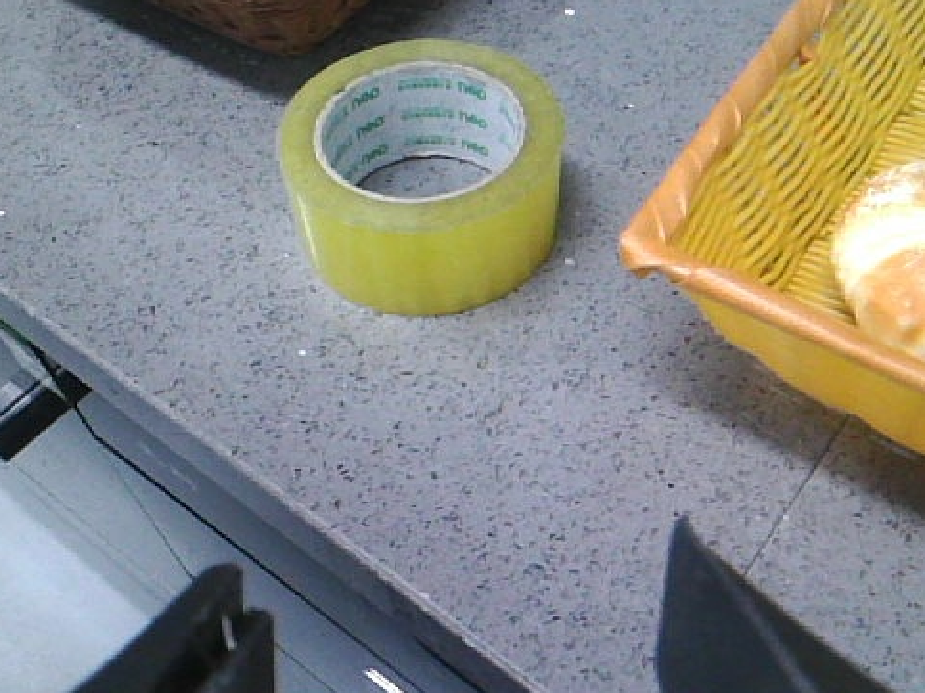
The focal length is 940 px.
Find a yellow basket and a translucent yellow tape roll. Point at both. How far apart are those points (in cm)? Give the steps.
Yellow basket: at (916, 50), depth ≈ 42.0 cm
Translucent yellow tape roll: at (418, 98), depth ≈ 39.8 cm
Offset in the image plane ≈ 22.1 cm
Depth offset = 42.0 - 39.8 = 2.2 cm
Distance = sqrt(offset in the image plane^2 + depth offset^2) = sqrt(22.1^2 + 2.2^2) = 22.2 cm
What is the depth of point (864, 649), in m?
0.285
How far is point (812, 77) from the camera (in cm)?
36.4
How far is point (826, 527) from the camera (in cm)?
30.8
